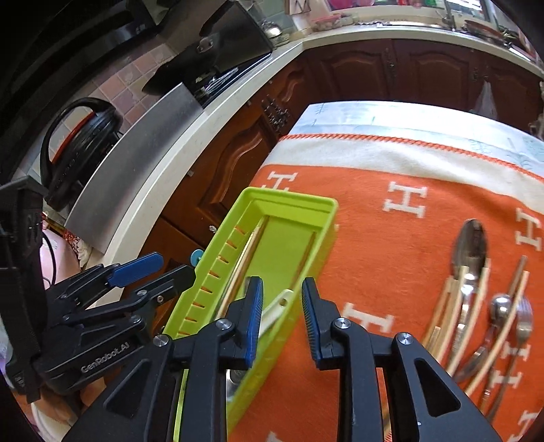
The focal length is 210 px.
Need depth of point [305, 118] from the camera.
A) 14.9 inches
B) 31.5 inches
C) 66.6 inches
A)
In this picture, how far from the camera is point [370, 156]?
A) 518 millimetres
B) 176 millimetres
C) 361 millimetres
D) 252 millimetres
D)
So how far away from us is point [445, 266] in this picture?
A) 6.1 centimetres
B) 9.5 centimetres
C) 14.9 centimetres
C)
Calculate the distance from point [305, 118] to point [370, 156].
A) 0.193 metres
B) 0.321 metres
A)
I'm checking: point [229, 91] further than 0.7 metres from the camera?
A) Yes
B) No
B)
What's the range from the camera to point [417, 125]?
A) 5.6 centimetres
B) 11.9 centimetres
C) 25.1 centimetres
C)
